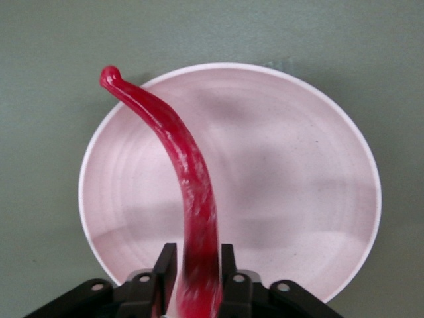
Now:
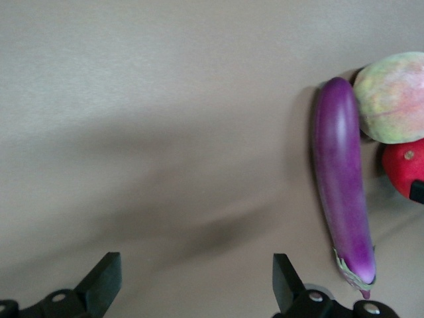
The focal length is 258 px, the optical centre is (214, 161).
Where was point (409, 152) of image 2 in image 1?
out of view
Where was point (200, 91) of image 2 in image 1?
out of view
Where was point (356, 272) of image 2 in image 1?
out of view
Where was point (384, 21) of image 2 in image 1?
out of view
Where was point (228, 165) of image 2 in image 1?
out of view
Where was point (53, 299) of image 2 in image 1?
on the gripper
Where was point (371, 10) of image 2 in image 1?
out of view
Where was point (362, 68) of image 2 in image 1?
out of view
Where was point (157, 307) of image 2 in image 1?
out of view
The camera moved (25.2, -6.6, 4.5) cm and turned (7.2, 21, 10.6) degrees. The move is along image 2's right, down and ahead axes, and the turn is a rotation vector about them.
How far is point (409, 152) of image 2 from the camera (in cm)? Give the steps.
In image 1: out of view, so can't triangulate
Depth ≈ 24.0 cm
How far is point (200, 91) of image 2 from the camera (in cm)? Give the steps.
In image 1: out of view, so can't triangulate
Depth ≈ 20.6 cm
